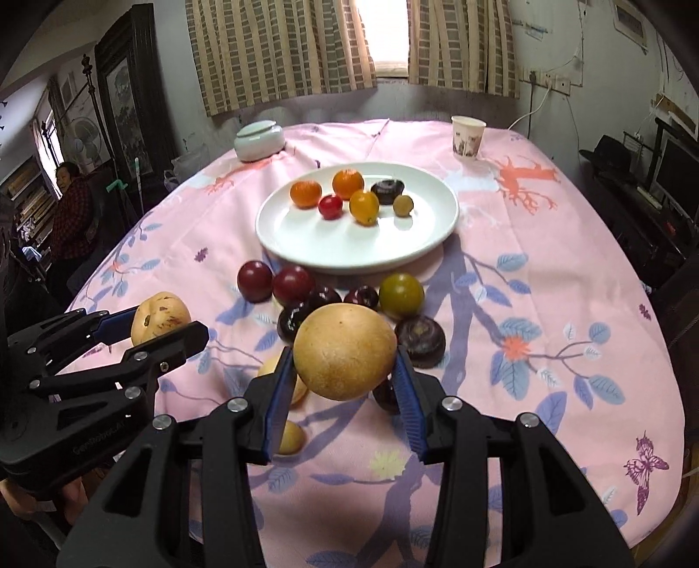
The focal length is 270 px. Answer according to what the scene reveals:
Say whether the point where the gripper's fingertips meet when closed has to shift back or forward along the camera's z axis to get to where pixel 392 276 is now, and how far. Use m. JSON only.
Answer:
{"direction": "forward", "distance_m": 0.098}

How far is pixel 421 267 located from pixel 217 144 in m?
1.602

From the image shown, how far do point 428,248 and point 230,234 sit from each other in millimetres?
283

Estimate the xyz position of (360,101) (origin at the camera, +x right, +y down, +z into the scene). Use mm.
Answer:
(65, -861, 1040)

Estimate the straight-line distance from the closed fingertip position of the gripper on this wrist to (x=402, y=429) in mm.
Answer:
85

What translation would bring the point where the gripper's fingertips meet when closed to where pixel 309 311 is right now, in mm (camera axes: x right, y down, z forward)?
(-31, -15, 92)

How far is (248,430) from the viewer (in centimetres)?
6.7

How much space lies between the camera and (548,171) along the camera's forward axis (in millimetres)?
389

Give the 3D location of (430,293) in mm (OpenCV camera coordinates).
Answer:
(81, 7, 249)

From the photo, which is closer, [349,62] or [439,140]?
[439,140]

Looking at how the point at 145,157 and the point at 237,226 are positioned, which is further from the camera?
the point at 145,157

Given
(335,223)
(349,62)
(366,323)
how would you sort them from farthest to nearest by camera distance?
(349,62)
(335,223)
(366,323)

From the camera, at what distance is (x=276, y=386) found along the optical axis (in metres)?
0.088

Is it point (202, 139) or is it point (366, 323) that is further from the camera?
point (202, 139)

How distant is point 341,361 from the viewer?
0.352 ft

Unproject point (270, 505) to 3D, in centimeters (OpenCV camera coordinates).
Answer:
(-4.5, 13.0, 11.5)

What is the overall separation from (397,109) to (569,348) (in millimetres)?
1218

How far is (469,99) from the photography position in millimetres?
892

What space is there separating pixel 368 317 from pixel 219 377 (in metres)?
0.164

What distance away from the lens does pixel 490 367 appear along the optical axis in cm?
18.7

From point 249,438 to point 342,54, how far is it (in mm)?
1243

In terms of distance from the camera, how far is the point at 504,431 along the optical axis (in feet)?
0.209

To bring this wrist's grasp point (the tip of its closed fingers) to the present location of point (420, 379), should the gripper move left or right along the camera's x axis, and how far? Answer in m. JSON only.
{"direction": "right", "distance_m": 0.026}

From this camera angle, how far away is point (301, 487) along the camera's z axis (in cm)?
12.4

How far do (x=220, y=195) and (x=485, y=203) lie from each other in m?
0.483

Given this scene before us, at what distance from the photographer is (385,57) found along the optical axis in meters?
0.876

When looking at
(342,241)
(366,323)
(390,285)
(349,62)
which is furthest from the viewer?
(349,62)
